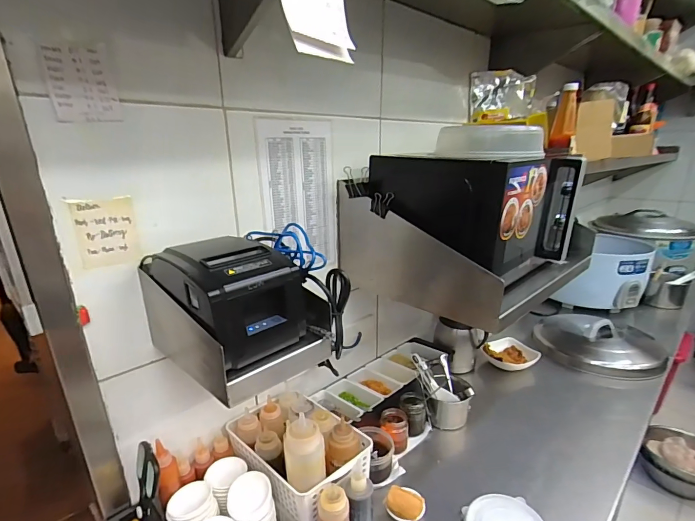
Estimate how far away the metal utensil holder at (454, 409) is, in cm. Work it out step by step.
Edges: (453, 375), (453, 430)
Actual span ≈ 14.5 cm
Apparent span = 430 - 375 = 55 px
Focal length ≈ 390 px
Distance from the camera = focal length · actual span / apparent span = 390 · 14.5 / 55 = 102.8 cm
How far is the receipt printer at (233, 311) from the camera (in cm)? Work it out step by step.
Edges: (191, 242), (284, 348)
Actual span ≈ 20.3 cm
Apparent span = √((284 - 191)² + (348 - 242)²) = 141 px
Distance from the camera = focal length · actual span / apparent span = 390 · 20.3 / 141 = 56.1 cm
